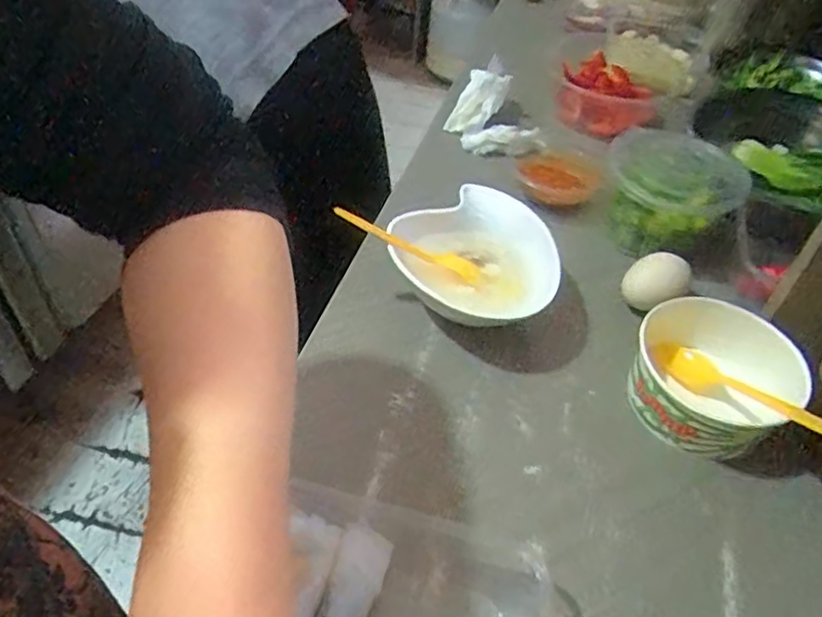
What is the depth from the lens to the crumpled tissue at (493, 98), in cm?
65.7
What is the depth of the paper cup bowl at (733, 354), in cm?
43.3
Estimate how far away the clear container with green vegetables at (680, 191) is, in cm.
53.6
